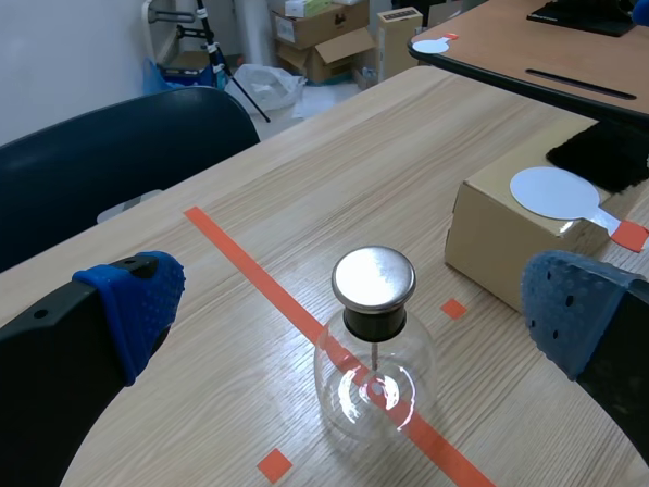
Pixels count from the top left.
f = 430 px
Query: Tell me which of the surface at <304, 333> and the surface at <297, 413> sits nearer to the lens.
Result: surface at <297, 413>
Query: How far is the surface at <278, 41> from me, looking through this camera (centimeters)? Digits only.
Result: 222.2
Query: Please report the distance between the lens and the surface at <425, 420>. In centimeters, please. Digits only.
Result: 34.0
